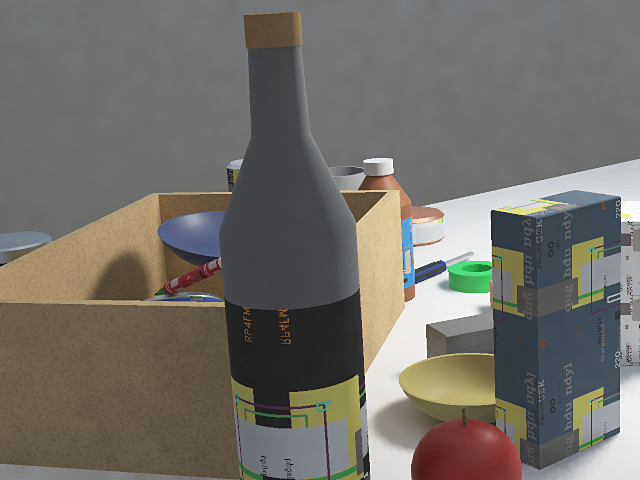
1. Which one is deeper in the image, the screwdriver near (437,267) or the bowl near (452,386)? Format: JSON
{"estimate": "screwdriver"}
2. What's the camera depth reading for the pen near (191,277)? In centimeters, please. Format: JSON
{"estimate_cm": 83.5}
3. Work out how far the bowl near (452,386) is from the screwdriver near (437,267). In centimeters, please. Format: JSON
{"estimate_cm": 34.1}
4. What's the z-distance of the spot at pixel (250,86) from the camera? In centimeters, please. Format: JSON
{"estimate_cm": 54.0}
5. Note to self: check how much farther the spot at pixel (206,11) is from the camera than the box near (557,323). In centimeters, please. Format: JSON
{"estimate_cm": 341.9}
